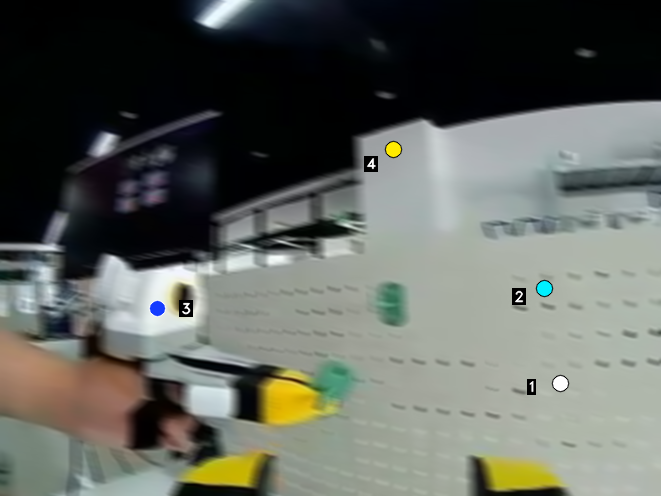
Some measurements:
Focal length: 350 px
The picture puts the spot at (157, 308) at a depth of 8.6 inches.
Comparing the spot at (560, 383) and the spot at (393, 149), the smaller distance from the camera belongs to the spot at (560, 383).
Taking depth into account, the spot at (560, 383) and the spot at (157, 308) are 13.0 inches apart.
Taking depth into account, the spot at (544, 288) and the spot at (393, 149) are 115.3 inches apart.
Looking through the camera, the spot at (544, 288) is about 10.3 inches away.
